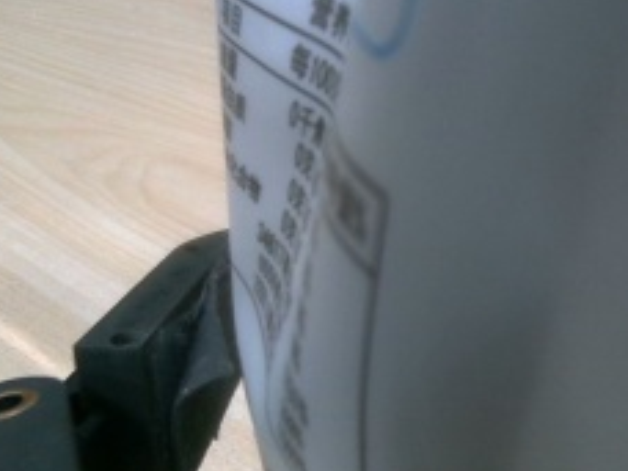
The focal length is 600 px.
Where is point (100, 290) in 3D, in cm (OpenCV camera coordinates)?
(-6.6, 1.7, 20.2)

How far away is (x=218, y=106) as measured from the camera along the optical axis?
302mm

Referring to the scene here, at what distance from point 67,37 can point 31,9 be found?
0.065 meters

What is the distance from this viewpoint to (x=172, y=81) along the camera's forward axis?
330 millimetres

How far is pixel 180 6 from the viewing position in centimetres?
42.9

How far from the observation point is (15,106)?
0.315 meters

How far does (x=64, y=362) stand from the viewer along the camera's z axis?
179 mm

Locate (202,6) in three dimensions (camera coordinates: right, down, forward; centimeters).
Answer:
(-7.5, -15.9, 42.8)

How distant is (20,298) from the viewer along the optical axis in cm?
20.2

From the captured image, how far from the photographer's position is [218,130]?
0.925ft

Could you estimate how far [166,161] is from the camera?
0.865 feet

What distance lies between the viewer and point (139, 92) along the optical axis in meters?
0.321

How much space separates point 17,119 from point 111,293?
0.476 ft

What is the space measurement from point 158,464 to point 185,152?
0.211m

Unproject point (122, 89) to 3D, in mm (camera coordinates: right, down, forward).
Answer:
(-96, -75, 324)
